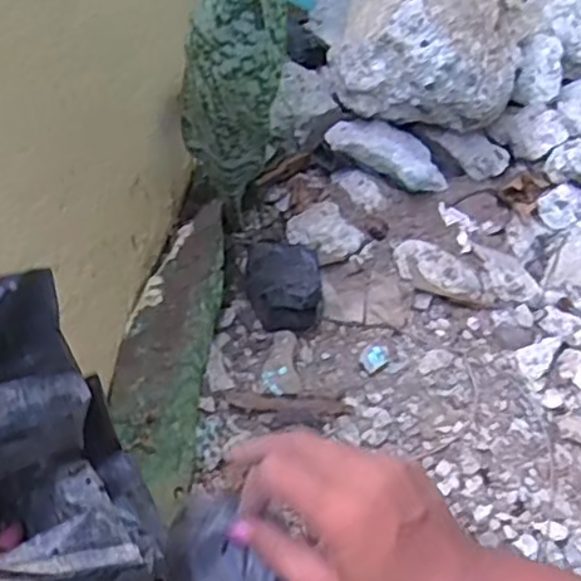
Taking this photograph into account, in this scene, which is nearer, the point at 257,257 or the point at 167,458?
the point at 167,458

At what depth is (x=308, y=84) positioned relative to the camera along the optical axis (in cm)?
99.6

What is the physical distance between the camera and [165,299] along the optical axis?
0.750 meters

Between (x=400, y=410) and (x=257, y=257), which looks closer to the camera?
(x=400, y=410)

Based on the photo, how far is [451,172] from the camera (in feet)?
3.150

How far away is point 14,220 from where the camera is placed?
1.610 ft

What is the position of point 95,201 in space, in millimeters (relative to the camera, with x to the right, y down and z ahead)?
(-171, -79, 647)

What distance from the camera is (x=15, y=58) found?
1.607ft

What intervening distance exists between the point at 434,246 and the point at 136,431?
0.421 meters

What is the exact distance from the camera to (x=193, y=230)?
835 millimetres

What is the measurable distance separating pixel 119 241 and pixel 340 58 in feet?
1.330

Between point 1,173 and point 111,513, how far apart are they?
0.279 meters

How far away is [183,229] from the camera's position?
2.794ft

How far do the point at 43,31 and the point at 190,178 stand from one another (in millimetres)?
410

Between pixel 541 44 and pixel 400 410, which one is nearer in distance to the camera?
pixel 400 410

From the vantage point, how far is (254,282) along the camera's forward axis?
79.1 cm

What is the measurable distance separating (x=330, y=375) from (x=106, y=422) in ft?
1.391

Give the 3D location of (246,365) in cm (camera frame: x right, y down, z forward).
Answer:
(-4.4, 7.6, 73.8)

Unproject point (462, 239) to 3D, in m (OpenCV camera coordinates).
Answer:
(0.208, -0.062, 0.891)

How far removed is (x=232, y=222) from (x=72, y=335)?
33.1 centimetres

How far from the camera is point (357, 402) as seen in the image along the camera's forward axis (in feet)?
2.353

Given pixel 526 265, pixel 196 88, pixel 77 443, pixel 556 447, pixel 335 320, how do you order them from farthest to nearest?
pixel 526 265 > pixel 335 320 > pixel 556 447 > pixel 196 88 > pixel 77 443

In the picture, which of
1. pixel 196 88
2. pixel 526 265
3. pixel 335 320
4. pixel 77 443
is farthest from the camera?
pixel 526 265
